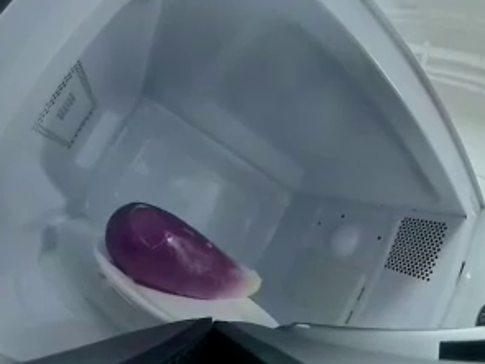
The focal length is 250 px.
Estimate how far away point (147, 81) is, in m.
0.250
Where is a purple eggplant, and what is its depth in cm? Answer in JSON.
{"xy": [150, 244], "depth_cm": 13.6}
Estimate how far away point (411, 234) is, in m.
0.200
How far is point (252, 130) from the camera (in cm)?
29.1
